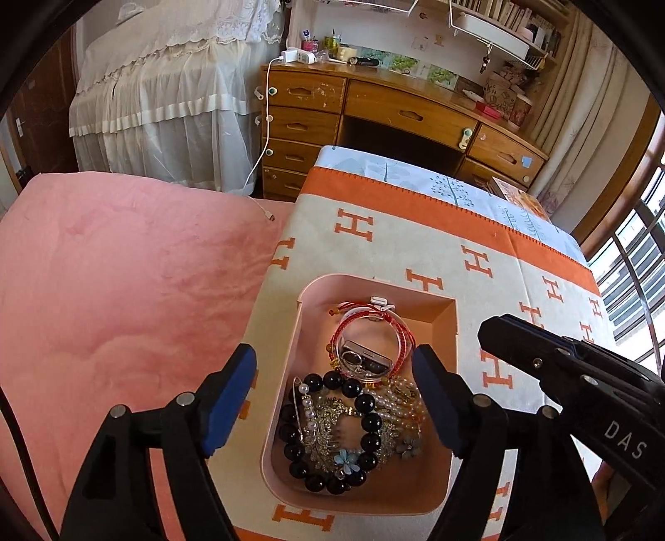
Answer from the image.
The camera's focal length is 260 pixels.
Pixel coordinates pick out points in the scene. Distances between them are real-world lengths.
- How far are the point at 433,193 and the point at 450,380 from each other?
- around 14.7 inches
- is the point at 450,380 behind the point at 425,152 depth-wise
- no
- Can you tell how far the point at 315,123 is from the camera?
- around 34.3 inches
- camera to the point at 433,193 distance pls
- around 15.1 inches
